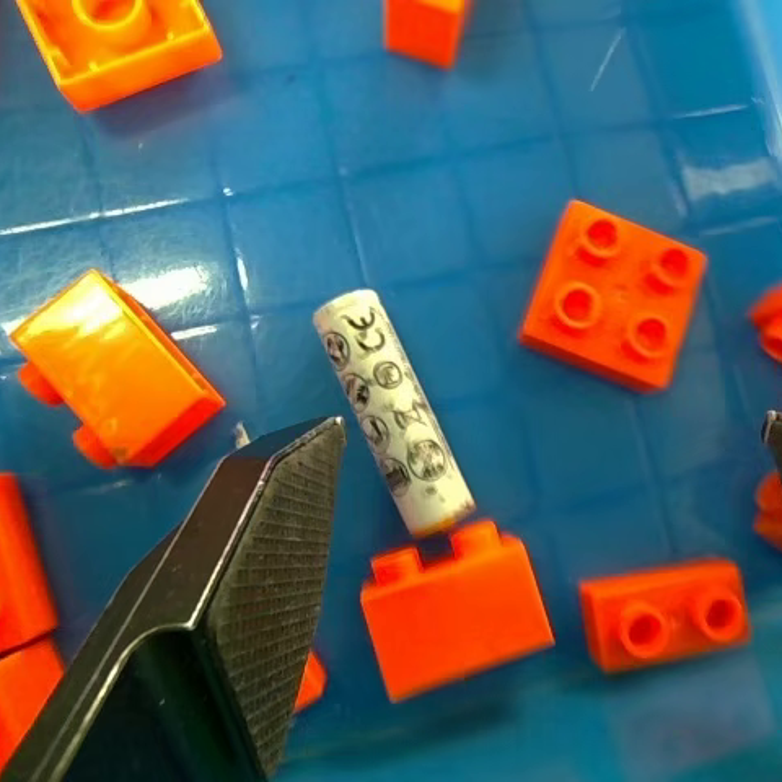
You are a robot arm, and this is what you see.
Q: What does the battery measure lengthwise? No need to be exact.
A: ~50 millimetres
Q: distance from camera to the battery? No need to be exact.
A: ~126 millimetres
Q: What would you say the width of the battery is? No need to be exact.
A: ~14 millimetres
